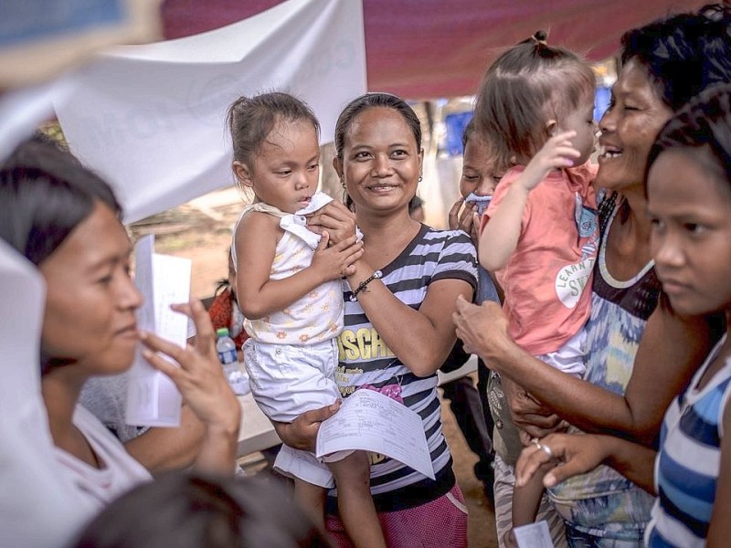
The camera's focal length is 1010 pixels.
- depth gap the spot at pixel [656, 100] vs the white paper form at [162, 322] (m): 0.19
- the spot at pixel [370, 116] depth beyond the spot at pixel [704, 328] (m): 0.37
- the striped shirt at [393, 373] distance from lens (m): 1.59
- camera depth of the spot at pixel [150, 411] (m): 1.14
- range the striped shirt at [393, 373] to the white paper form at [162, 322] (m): 0.52
